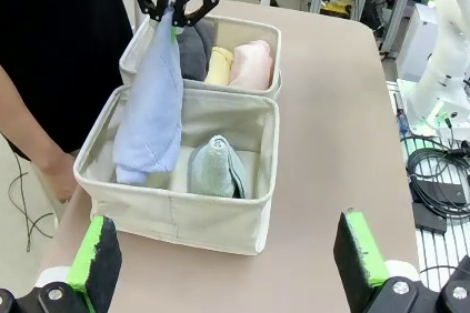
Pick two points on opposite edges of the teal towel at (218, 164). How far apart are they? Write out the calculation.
Real size ≈ 8.0 cm
Edge pixels: (216, 195), (220, 135)
Apparent size = sqrt((220 - 216)^2 + (195 - 135)^2) = 60 px
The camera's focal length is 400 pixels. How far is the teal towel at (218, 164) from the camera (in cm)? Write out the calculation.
Depth = focal length * real size / apparent size = 400 * 8.0 / 60 = 53.3 cm
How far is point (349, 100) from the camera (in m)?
0.874
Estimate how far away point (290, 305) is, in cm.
53.3
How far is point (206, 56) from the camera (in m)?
0.764
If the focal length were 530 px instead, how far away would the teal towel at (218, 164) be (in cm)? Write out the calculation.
Depth = focal length * real size / apparent size = 530 * 8.0 / 60 = 70.7 cm
